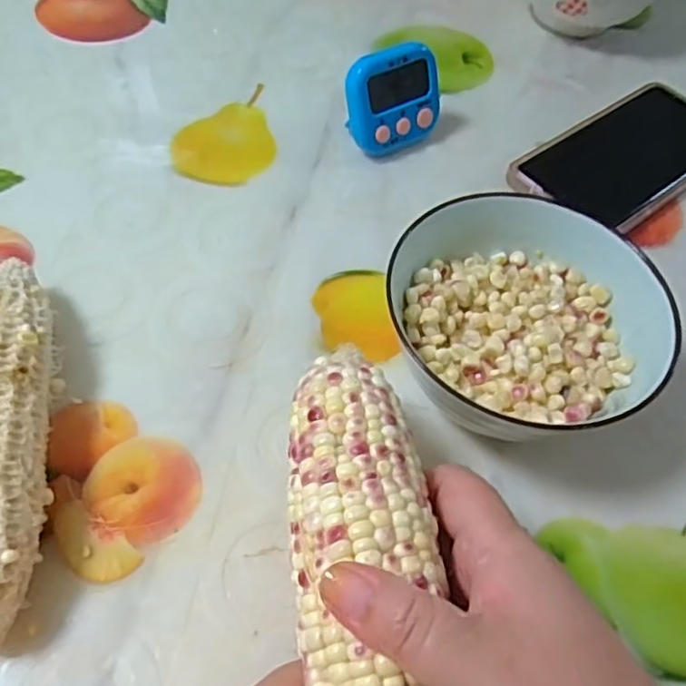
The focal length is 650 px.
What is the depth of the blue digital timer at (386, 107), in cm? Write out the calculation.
Endpoints: (392, 46), (392, 154)
Real size: about 6.8 cm
Size in pixels = 154 - 46 = 108 px
Distance from the camera = focal length * real size / size in pixels = 650 * 6.8 / 108 = 40.9 cm
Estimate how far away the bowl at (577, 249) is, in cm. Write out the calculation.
Endpoints: (390, 317), (679, 317)
Real size: about 13.9 cm
Size in pixels = 679 - 390 = 289 px
Distance from the camera = focal length * real size / size in pixels = 650 * 13.9 / 289 = 31.3 cm
